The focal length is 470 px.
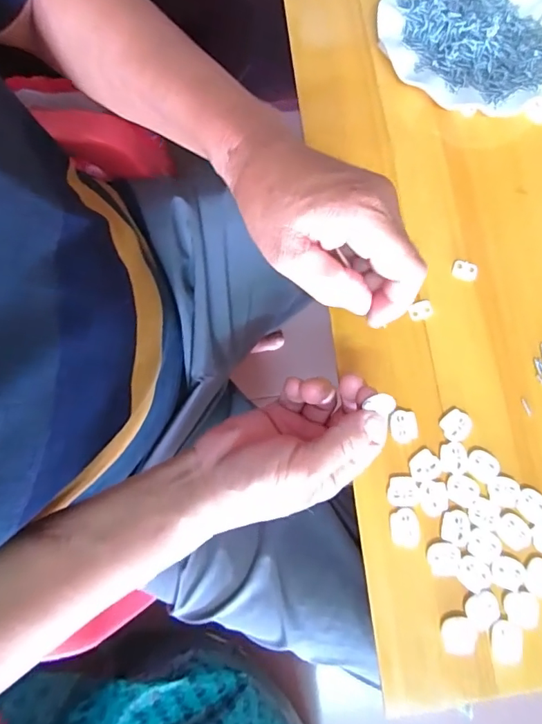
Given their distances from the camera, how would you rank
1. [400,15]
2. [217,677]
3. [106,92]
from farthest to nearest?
[217,677]
[400,15]
[106,92]

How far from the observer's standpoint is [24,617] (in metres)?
0.309

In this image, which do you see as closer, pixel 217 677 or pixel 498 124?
pixel 498 124

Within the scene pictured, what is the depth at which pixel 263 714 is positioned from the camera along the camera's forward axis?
62.6 centimetres

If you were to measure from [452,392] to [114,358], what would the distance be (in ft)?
0.808

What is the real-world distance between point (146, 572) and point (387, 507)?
16.2 centimetres

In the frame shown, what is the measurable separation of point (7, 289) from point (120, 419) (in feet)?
0.393

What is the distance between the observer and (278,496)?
0.295 m

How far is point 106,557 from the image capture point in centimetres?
30.4

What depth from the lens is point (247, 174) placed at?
0.839 ft

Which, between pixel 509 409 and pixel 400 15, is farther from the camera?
pixel 400 15

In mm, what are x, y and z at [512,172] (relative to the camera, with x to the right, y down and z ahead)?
(212, -167, 369)

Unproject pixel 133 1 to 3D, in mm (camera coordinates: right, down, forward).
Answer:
(-88, -235, 289)

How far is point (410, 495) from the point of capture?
0.339m

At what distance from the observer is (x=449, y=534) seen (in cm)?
33.4

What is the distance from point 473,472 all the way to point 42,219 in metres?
0.328

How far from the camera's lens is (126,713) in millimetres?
578

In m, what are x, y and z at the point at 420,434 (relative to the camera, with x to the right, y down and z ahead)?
(0.113, 0.052, 0.346)

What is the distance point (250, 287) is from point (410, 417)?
0.231 metres

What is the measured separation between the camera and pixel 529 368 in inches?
13.59

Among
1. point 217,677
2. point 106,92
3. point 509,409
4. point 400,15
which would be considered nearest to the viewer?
point 106,92

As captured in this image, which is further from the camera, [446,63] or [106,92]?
[446,63]

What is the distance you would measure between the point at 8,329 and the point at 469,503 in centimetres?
31.1
